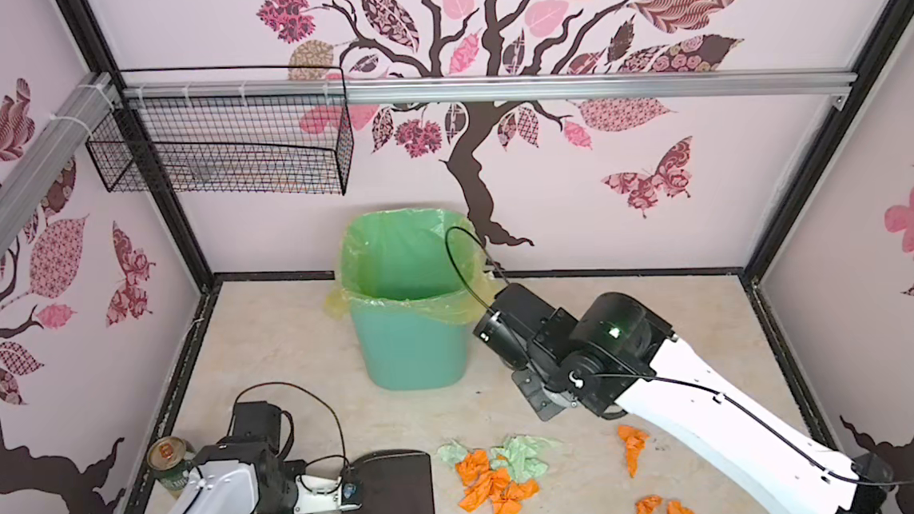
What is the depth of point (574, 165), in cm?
109.0
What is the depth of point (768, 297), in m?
1.257
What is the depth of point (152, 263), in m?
1.078
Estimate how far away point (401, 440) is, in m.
0.991
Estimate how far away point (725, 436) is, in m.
0.455
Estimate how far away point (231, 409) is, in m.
0.732
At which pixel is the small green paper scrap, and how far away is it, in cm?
(455, 450), 95.6 cm
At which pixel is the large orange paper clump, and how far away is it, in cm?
(489, 485), 92.1 cm
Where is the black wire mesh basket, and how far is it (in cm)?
(293, 141), 80.9 cm
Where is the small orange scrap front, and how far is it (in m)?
(645, 508), 0.897 m
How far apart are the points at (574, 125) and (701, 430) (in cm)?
72.1
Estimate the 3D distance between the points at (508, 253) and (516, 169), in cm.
19.9
